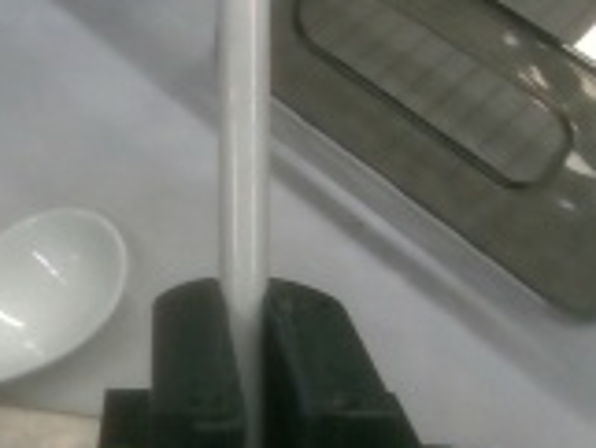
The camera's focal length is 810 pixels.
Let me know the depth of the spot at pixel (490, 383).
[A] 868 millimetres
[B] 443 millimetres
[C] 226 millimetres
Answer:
C
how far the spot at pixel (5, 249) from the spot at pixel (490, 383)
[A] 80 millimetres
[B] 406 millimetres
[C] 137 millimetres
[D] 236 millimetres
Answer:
C
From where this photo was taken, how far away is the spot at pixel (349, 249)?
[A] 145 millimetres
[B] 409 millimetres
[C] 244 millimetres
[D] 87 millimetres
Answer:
C
